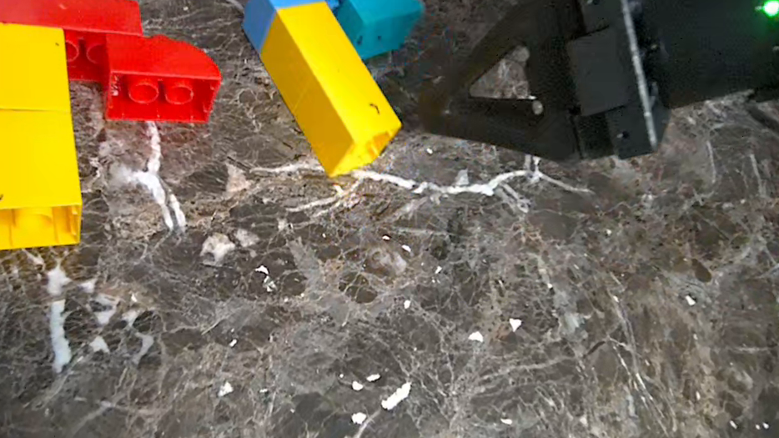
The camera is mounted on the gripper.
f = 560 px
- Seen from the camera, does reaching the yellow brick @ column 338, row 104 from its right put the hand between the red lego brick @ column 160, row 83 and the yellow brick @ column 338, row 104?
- No.
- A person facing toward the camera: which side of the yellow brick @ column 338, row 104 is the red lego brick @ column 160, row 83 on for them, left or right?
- Right.
